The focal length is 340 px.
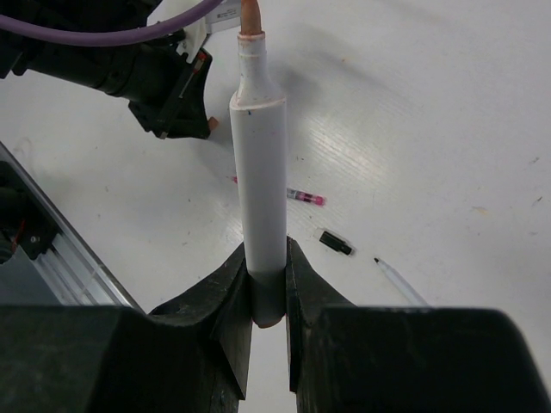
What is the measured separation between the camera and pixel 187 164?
0.444 m

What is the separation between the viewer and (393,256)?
1.105 ft

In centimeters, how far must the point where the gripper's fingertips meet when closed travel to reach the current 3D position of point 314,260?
22.5

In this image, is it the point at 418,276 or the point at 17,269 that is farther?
the point at 17,269

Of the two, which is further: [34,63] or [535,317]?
[535,317]

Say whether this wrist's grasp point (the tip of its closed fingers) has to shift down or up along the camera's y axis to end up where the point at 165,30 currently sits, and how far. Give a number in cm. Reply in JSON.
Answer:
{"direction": "up", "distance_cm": 13.1}

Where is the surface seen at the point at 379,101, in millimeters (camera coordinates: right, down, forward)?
(103, -109, 359)

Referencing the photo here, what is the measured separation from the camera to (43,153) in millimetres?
560

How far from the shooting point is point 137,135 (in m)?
0.484

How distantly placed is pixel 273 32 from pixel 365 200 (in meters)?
0.239

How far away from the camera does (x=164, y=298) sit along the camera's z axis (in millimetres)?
436

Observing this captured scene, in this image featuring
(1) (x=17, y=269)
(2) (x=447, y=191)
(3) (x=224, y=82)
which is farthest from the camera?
(1) (x=17, y=269)

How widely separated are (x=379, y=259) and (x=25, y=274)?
0.553 meters

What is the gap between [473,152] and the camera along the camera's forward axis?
1.049 ft

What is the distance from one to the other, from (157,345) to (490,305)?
1.104ft

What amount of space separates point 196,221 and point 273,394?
0.220 metres

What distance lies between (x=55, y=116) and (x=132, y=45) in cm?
37.3

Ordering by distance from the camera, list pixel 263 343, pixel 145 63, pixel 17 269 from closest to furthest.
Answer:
1. pixel 145 63
2. pixel 263 343
3. pixel 17 269

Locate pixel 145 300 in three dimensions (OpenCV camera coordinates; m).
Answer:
(-0.180, 0.128, 0.447)

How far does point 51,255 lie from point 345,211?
463mm

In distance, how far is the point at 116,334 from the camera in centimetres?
3.4

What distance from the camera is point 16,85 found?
609mm

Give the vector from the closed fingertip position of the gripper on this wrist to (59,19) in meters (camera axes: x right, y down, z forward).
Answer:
(-0.144, -0.143, 0.076)

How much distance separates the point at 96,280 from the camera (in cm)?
48.1

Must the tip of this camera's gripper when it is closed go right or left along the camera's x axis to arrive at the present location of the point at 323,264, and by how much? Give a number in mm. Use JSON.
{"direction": "right", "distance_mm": 50}

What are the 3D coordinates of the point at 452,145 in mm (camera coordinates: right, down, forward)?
(166, -57, 327)

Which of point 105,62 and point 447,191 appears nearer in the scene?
point 105,62
